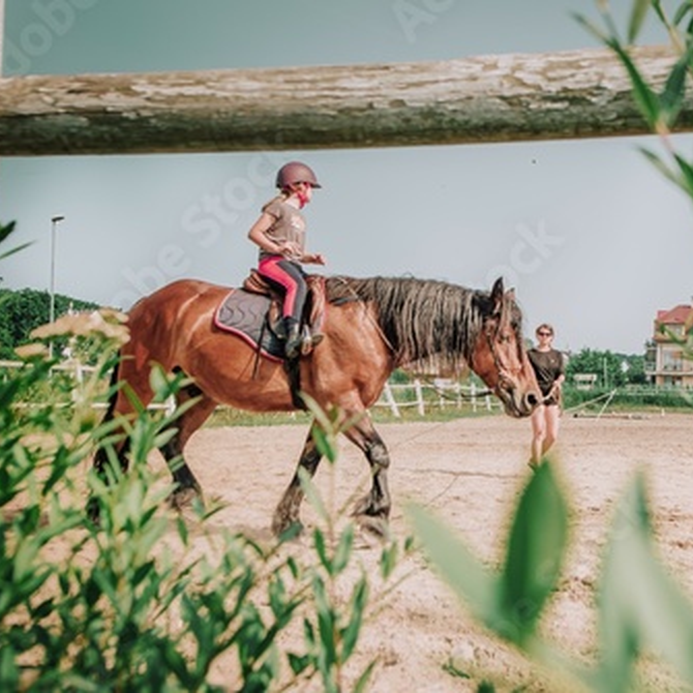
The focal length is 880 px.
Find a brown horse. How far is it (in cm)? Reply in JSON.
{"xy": [325, 373], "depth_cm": 474.3}
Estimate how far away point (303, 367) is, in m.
4.78
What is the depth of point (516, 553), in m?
1.23
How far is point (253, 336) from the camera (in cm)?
474.5
